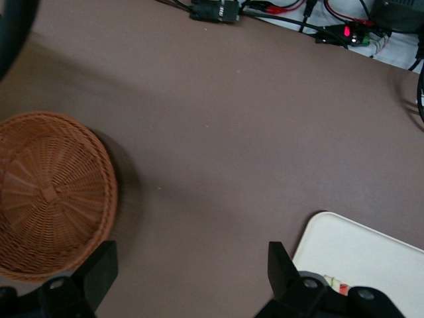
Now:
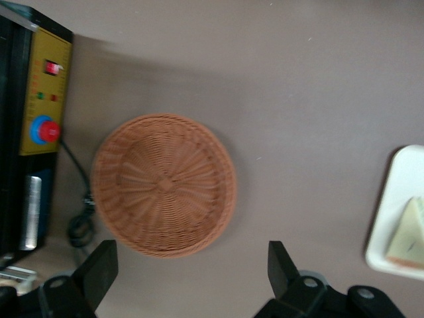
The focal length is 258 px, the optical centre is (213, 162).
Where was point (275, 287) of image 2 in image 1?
on the gripper
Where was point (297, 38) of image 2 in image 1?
[226, 67]
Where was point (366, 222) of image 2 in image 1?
[267, 295]
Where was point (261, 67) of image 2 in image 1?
[182, 90]
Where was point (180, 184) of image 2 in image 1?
[65, 197]
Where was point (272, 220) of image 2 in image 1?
[160, 265]
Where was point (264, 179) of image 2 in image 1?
[160, 213]
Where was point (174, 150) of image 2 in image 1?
[69, 157]
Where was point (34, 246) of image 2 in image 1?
out of view
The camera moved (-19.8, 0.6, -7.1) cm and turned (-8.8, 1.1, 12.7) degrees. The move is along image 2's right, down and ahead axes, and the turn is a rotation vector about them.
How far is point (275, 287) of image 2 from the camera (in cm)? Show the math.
Same point in image 1: it moves with the camera, so can't triangulate
Depth by eye ≈ 13.1 cm
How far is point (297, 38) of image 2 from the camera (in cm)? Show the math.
Same point in image 1: (226, 67)
Lens distortion: small
With the camera's turn undone = (226, 67) rotated by (8.8, -1.1, -12.7) degrees = (194, 19)
Parallax in x = 194 - 297 = -103 px
Pixels from centre = 194 - 213 = -19 px
Depth = (focal length × move right - pixels from centre × move ahead) / parallax = (258 × (-19.8) - (-19) × (-7.1)) / (-103) = (-5108.4 - 134.9) / (-103) = -5243.3 / (-103) = 50.9 cm
